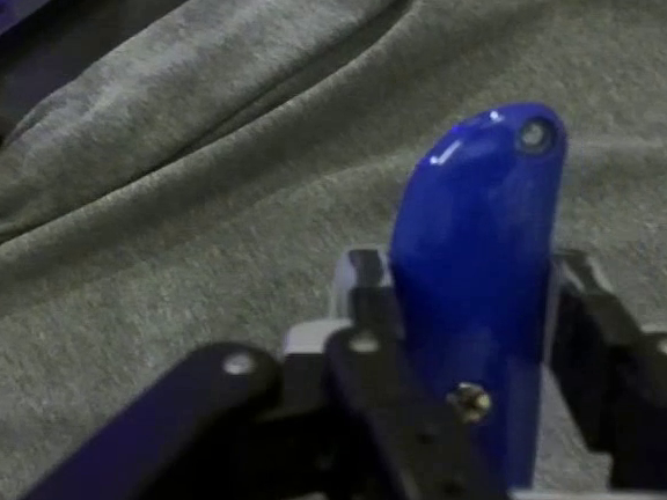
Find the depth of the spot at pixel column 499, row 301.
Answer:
15.8 cm
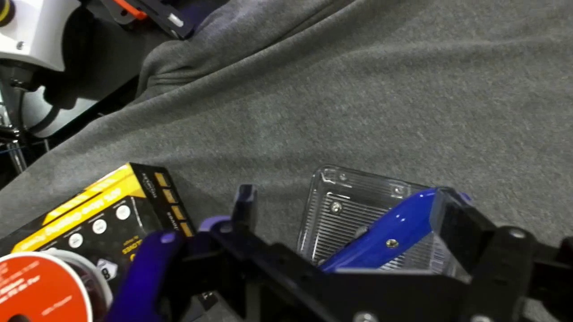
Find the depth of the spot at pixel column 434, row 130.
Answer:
30.1 cm
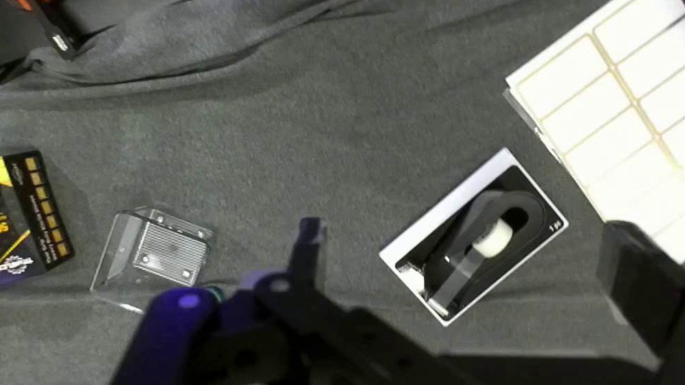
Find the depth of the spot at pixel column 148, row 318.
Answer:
10.4 cm
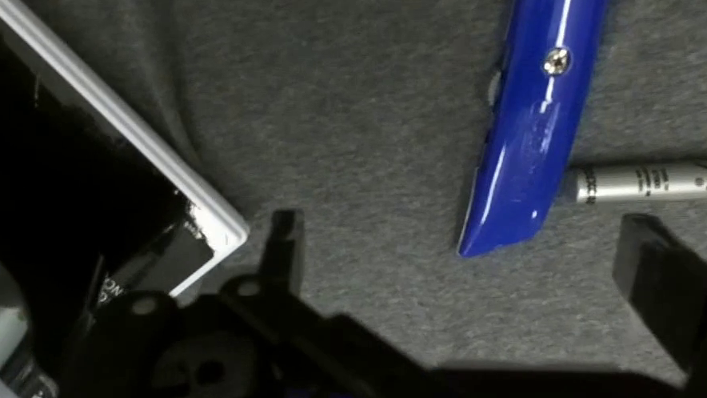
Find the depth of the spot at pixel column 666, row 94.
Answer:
21.3 cm
